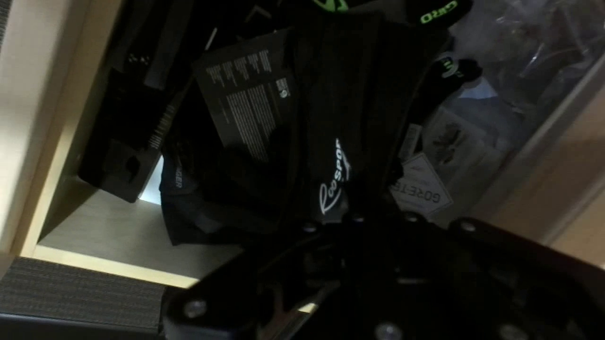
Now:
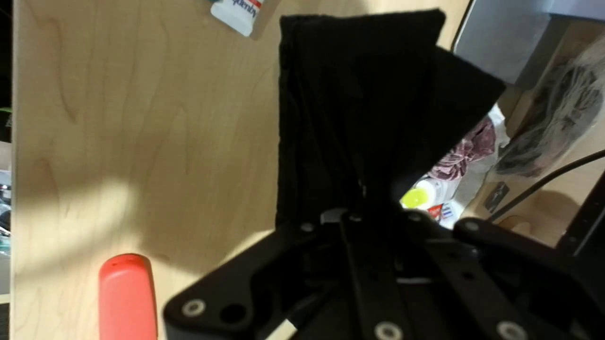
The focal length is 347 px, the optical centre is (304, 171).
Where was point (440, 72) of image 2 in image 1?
moved
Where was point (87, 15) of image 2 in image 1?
out of view
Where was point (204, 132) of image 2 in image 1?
out of view
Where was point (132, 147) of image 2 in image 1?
out of view
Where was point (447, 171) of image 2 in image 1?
out of view
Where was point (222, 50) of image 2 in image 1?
out of view
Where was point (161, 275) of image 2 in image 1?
out of view
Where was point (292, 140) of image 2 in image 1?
moved
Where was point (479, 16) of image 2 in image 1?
out of view
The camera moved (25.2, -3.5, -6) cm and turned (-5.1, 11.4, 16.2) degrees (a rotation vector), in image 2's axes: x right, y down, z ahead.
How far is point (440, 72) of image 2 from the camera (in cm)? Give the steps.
Match in image 1: it moved, so can't triangulate
Depth by eye ≈ 12.9 cm
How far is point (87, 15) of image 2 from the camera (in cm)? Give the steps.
Match in image 1: out of view, so can't triangulate
Depth by eye ≈ 19.3 cm
